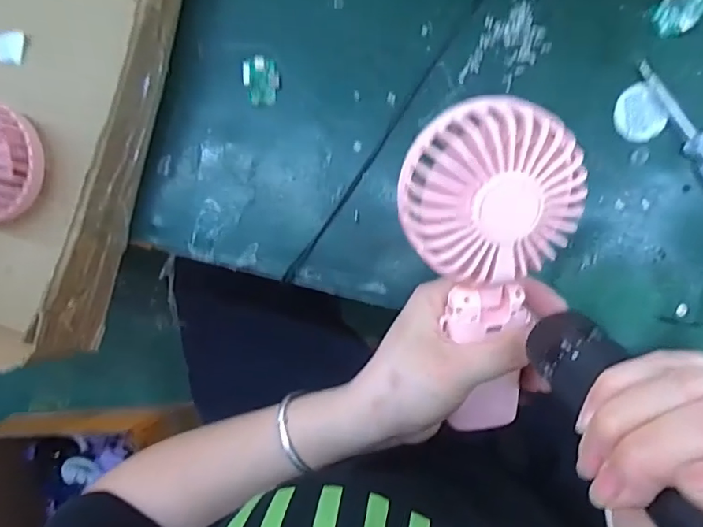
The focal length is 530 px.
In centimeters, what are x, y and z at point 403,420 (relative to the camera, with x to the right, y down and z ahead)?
(2.9, 8.9, 28.9)

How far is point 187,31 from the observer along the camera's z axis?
418 mm

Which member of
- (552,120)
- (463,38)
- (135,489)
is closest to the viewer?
(552,120)

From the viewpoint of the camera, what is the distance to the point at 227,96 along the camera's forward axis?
16.12 inches

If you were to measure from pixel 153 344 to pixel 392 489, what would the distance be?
0.965 meters

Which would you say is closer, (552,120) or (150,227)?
(552,120)

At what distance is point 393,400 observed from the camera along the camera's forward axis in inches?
11.37

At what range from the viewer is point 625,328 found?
35.3cm

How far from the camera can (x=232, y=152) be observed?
0.406 metres

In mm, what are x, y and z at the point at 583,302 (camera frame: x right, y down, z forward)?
(158, 28, 361)

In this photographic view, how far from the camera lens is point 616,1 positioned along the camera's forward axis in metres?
0.373

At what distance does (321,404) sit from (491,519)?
4.65 inches

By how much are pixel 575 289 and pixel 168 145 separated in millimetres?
316

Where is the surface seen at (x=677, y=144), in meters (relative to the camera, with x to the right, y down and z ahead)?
(0.214, -0.076, 0.361)

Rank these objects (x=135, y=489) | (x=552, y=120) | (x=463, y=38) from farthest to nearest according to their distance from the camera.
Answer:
(x=463, y=38)
(x=135, y=489)
(x=552, y=120)

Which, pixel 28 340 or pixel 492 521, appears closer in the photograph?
pixel 492 521

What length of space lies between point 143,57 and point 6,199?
0.153 m

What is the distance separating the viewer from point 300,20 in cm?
41.0

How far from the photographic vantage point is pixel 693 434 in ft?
0.491

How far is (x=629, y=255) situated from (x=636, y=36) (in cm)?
14.2

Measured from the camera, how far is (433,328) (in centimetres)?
29.5

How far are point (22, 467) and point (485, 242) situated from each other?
1061 millimetres

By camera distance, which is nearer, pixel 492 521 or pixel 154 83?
pixel 492 521
